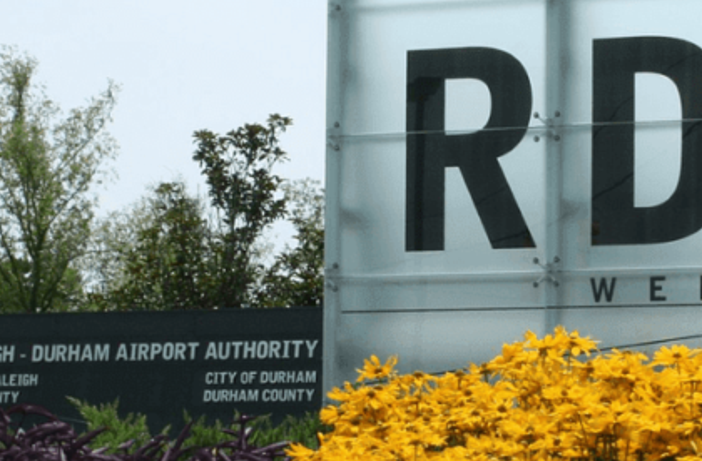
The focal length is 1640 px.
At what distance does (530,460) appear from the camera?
4667mm

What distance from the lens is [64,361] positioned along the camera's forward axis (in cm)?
1924

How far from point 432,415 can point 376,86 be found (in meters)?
4.37

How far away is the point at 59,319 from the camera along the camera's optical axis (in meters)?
19.4

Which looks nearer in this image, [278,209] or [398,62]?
[398,62]

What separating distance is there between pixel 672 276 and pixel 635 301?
0.24 meters

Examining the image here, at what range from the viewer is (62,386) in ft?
63.1

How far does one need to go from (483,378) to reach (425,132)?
3.72m

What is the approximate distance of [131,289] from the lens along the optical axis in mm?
40540

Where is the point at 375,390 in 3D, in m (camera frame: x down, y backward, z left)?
(0.53, -5.42, -0.08)

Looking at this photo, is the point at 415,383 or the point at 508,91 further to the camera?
the point at 508,91

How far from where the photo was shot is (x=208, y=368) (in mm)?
18702

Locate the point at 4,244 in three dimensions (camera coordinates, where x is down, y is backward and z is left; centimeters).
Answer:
(39, -4446, 913)

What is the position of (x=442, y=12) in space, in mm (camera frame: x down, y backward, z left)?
(-1236, -9355, -519)

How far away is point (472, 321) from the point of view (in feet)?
30.0

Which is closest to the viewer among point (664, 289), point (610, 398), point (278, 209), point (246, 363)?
point (610, 398)

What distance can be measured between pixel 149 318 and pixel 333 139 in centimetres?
996

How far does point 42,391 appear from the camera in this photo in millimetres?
19207

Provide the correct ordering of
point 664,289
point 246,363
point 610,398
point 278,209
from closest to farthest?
point 610,398 → point 664,289 → point 246,363 → point 278,209

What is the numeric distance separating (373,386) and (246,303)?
3253cm

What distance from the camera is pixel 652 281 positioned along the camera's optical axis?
8.76 m

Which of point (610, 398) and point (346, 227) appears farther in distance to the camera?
point (346, 227)

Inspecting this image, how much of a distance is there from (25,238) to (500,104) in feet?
118
